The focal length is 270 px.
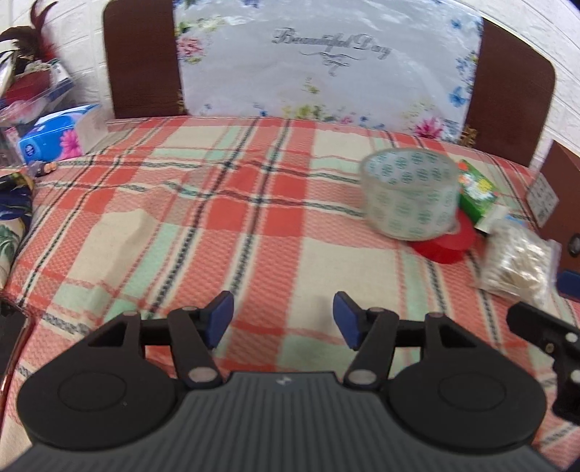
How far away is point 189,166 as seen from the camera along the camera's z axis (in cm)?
26.9

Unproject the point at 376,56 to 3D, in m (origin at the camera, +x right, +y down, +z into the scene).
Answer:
(0.133, -0.251, 0.307)

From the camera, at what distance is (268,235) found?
0.674 ft

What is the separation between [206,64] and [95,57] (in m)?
0.247

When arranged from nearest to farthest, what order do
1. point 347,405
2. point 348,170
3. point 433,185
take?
1. point 347,405
2. point 433,185
3. point 348,170

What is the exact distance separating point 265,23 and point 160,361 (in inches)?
15.71

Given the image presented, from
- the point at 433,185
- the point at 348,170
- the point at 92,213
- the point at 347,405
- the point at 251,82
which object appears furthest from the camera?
the point at 251,82

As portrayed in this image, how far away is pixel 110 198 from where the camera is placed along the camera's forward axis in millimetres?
229

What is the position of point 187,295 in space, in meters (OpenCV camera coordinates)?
(-0.062, 0.040, 0.167)

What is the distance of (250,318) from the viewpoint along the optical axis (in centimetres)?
15.6

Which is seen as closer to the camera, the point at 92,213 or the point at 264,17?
the point at 92,213

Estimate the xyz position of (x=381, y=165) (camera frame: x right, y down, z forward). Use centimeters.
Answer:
(8.9, -6.2, 22.7)

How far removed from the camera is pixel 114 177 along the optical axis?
25.5 cm

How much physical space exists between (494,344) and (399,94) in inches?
13.88

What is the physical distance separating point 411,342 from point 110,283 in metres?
0.181

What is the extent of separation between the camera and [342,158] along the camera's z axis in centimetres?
28.9

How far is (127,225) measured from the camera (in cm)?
20.2

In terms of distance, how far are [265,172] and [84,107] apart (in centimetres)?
30.9

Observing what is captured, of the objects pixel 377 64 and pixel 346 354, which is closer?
pixel 346 354

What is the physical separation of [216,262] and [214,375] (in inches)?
5.10

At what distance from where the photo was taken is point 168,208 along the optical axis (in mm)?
221

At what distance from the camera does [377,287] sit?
173 mm

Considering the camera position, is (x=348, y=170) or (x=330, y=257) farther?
(x=348, y=170)
